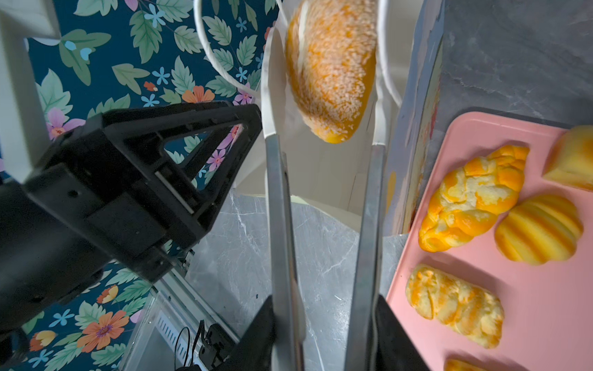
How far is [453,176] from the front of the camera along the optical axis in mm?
300

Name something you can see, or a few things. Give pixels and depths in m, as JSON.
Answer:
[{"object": "square loaf", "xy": [592, 160], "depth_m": 0.201}]

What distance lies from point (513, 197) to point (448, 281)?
131mm

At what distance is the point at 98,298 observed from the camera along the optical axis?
1.835 ft

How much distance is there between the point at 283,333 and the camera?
2.96 inches

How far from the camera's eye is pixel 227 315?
0.51 m

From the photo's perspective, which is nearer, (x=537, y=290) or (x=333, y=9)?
(x=333, y=9)

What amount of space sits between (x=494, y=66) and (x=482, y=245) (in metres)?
0.26

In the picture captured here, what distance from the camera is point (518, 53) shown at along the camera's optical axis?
0.986ft

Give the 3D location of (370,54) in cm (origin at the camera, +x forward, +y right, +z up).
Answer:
(10.9, 3.7, 6.1)

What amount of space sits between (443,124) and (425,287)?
0.23m

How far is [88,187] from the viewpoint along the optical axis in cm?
10.2

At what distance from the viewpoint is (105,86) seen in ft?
1.40

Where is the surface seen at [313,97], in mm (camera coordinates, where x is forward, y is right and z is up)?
(126, 10, 46)

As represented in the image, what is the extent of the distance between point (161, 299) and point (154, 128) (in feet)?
2.06

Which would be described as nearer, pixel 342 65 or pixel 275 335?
pixel 275 335

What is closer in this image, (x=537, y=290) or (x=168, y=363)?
(x=537, y=290)

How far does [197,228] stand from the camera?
134 mm
